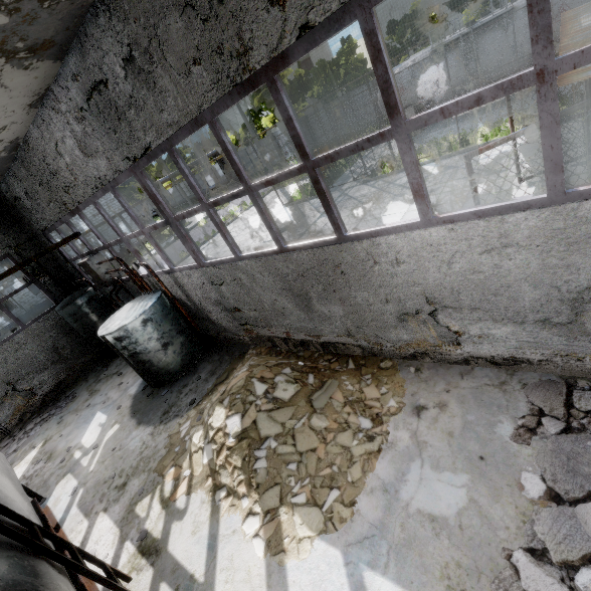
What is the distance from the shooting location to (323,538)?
13.9 ft

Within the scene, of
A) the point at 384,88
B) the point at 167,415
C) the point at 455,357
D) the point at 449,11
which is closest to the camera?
the point at 384,88

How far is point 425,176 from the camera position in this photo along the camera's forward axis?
44.7 feet

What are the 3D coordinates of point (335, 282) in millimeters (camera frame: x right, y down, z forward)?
(705, -223, 5595)

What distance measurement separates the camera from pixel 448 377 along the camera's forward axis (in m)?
5.23

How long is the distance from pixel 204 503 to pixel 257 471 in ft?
4.08

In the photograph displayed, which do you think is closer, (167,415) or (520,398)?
(520,398)

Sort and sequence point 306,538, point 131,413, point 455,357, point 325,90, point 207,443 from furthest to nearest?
point 325,90 → point 131,413 → point 207,443 → point 455,357 → point 306,538

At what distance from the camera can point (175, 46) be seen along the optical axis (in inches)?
168

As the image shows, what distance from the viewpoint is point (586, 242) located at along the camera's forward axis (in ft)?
10.6

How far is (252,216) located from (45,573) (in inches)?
868

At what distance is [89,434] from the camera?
30.2 feet

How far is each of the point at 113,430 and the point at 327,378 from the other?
640 centimetres

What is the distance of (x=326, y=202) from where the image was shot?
4661 millimetres

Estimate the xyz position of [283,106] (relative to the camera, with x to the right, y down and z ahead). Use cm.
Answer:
(-14, -240, 405)

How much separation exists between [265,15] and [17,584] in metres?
6.00

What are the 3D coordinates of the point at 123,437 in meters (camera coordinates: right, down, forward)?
(-4.33, 3.58, 8.30)

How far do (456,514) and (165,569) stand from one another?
14.2ft

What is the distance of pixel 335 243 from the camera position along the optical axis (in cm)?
507

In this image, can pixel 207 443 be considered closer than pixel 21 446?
Yes

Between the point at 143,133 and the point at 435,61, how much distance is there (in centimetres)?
1908

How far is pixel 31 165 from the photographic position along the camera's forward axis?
28.8 feet

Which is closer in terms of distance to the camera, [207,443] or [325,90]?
[207,443]
